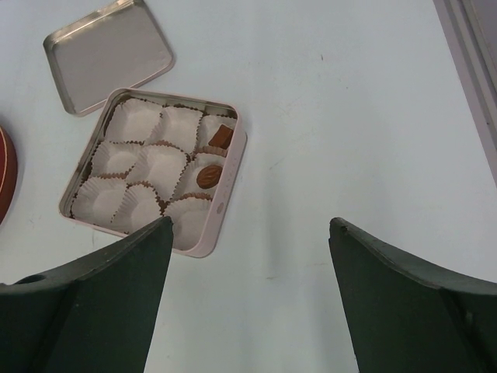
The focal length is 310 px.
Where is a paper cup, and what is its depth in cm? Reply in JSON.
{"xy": [97, 201], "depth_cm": 39.3}
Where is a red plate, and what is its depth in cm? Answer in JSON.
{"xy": [8, 151], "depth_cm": 42.4}
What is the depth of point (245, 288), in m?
0.344
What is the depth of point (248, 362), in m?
0.320
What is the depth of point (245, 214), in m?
0.371
